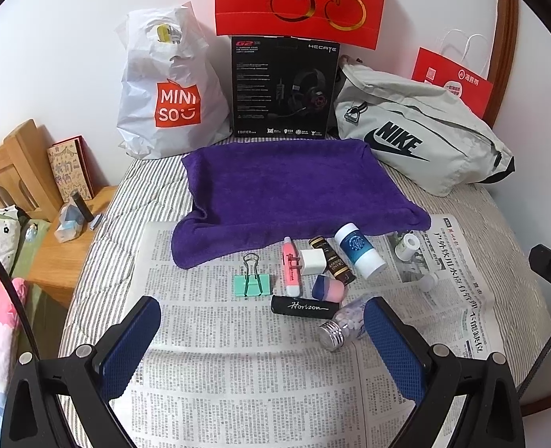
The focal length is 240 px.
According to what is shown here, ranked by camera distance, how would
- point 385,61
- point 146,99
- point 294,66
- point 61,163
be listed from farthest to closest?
point 61,163 → point 385,61 → point 294,66 → point 146,99

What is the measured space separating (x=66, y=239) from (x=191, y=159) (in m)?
0.48

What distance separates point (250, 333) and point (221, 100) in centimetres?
41.6

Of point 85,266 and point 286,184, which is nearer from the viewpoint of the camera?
point 85,266

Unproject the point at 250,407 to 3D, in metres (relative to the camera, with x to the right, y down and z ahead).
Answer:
(-0.022, 0.181, 0.188)

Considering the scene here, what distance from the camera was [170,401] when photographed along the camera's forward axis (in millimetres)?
183

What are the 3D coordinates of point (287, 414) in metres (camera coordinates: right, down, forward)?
(0.014, 0.188, 0.185)

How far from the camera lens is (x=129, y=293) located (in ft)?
0.87

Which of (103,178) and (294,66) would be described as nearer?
(294,66)

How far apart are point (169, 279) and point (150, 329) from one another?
213 mm

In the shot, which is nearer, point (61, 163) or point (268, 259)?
point (268, 259)

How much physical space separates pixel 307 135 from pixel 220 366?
48.5 cm

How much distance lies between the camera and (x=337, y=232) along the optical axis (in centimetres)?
32.0

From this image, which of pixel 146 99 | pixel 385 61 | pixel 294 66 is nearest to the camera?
pixel 146 99

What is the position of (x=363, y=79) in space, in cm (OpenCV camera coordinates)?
(17.6, -28.4, 39.4)

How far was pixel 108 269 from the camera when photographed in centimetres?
28.4

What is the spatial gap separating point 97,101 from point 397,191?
75.0cm

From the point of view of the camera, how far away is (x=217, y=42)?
380 millimetres

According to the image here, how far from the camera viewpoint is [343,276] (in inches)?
11.50

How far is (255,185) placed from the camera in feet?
1.33

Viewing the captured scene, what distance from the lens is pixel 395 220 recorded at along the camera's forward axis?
343mm

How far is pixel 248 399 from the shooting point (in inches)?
7.63

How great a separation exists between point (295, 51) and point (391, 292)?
0.44 m
